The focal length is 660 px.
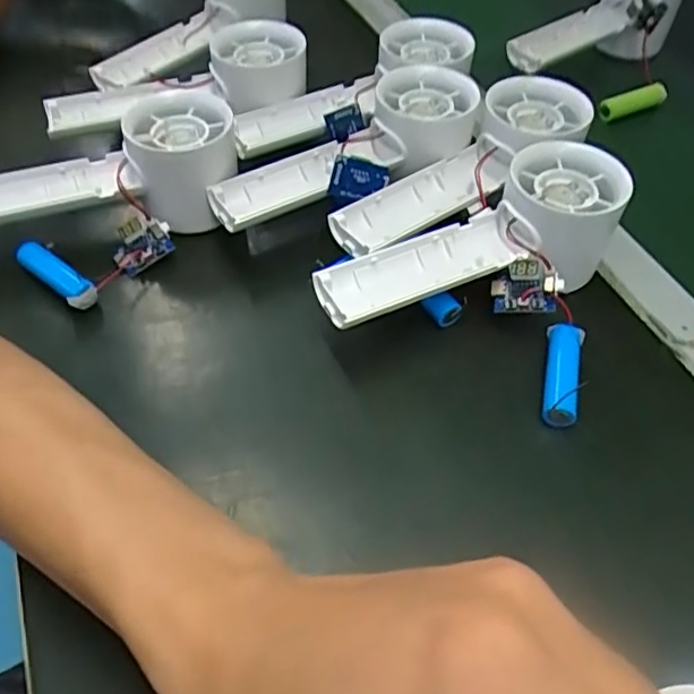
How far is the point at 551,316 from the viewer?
315 millimetres

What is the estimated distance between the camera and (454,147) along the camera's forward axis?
375 millimetres

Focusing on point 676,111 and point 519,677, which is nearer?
point 519,677

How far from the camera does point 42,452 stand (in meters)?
0.209

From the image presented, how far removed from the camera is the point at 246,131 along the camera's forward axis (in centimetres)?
38.9

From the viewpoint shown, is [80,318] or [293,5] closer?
[80,318]

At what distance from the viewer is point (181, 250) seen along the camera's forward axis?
1.198 feet

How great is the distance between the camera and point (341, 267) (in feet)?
1.020

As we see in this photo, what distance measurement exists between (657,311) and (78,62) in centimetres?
43.6

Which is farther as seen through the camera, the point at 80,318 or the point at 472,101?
the point at 472,101

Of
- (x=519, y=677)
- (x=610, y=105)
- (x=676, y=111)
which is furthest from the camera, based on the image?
(x=676, y=111)

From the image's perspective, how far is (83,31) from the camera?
58.3 cm

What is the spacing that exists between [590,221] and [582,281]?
0.036 m

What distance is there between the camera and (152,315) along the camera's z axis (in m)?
0.330

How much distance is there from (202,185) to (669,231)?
54.4 centimetres

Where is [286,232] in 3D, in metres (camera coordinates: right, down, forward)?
(-0.035, -0.067, 0.386)

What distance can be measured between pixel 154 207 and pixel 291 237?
0.078m

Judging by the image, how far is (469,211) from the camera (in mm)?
352

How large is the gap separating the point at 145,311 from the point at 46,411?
0.116 metres

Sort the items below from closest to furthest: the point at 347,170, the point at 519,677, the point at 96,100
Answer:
the point at 519,677 → the point at 347,170 → the point at 96,100

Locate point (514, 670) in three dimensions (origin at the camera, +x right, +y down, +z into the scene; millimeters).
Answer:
(30, 58, 119)

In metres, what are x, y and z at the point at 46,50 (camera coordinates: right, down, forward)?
(-0.238, -0.235, 0.520)

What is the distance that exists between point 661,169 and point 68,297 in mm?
566
